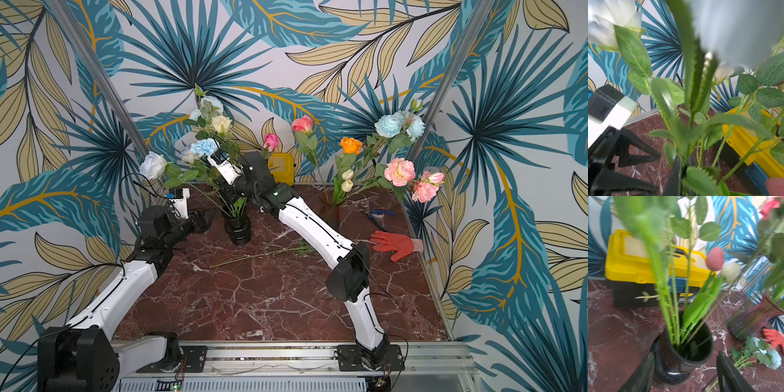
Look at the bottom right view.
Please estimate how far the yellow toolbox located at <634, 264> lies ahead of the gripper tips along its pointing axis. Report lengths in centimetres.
20.0

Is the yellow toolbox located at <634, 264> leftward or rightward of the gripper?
left

